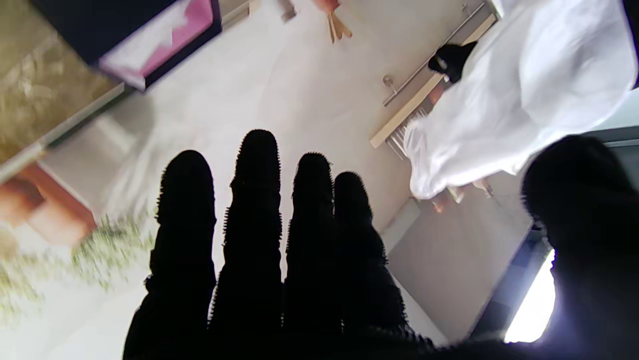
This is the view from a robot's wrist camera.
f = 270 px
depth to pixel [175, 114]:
0.575 m
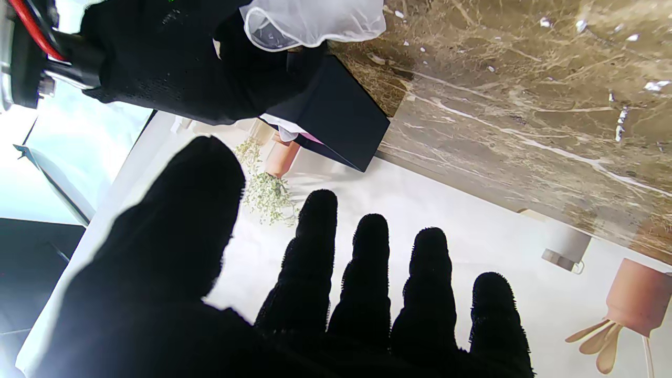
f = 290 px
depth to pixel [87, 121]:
1.875 m
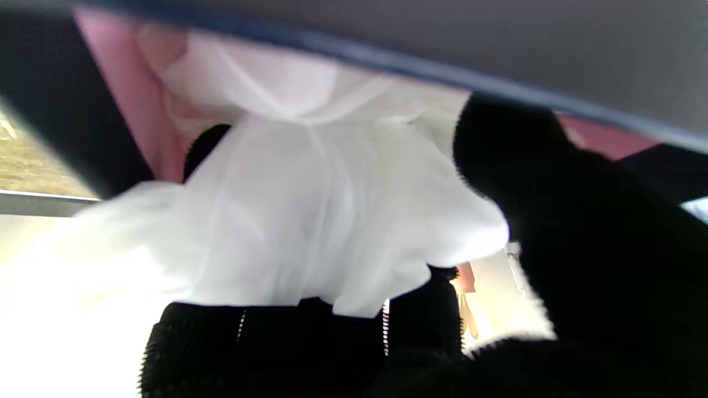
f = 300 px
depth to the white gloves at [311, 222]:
0.088 m
